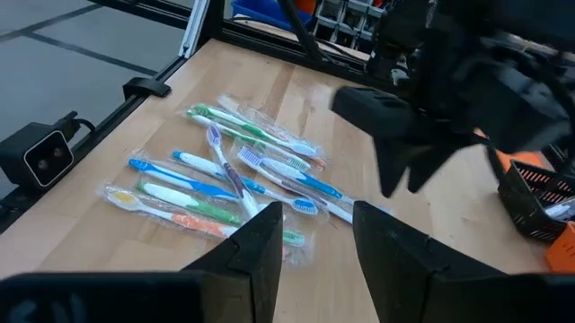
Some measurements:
The horizontal offset in the image from the tool tip to the black bin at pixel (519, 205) is 12.1 inches to the right.
Looking down the gripper's axis, the fingertips are behind the black bin by 10.0 inches.
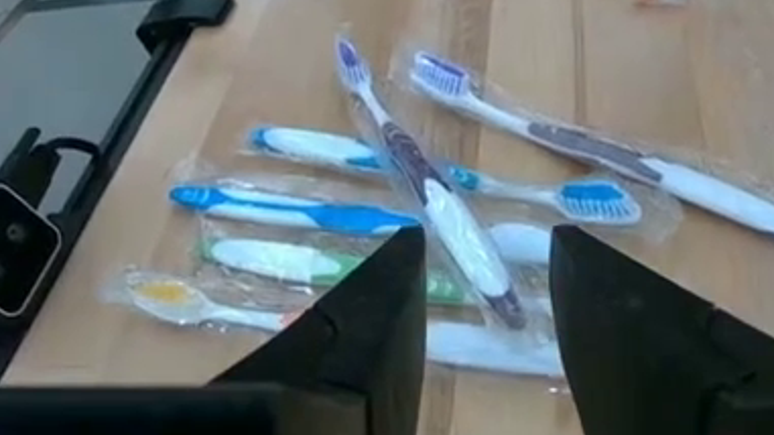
The horizontal offset in the image from the tool tip to the toothbrush at pixel (439, 76) is 0.1 inches to the left.
Looking down the gripper's axis, the fingertips are behind the toothbrush at pixel (439, 76) by 7.8 inches.
